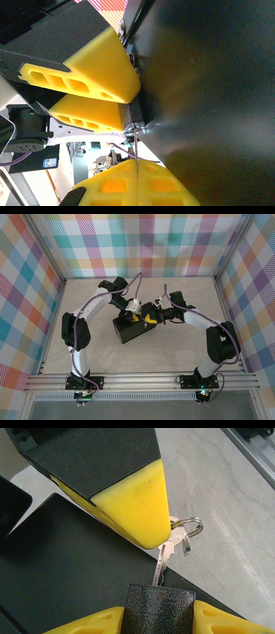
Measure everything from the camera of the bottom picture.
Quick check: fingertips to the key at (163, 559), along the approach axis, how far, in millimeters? 23
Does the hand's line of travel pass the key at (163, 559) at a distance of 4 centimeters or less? yes
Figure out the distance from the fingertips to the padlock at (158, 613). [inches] 0.4
